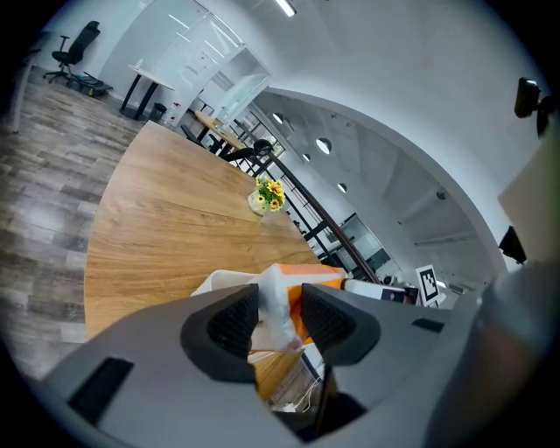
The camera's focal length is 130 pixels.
farther item, the container @ (x=219, y=281) vs the wooden bench @ (x=166, y=222):
the wooden bench
the packet @ (x=283, y=283) observed depth:
8.0cm
distance from the wooden bench @ (x=166, y=222) to the container @ (x=219, y=281):
19.7cm
Euclidean the packet @ (x=283, y=283)–pixel (x=234, y=103):
404.6cm
far object pixel (x=286, y=245) vs pixel (x=294, y=312):
pixel (x=286, y=245)
farthest of pixel (x=304, y=318) and pixel (x=176, y=172):
pixel (x=176, y=172)
pixel (x=380, y=294) z distance from camera:
14.9cm
camera depth of pixel (x=234, y=103):
257.2cm
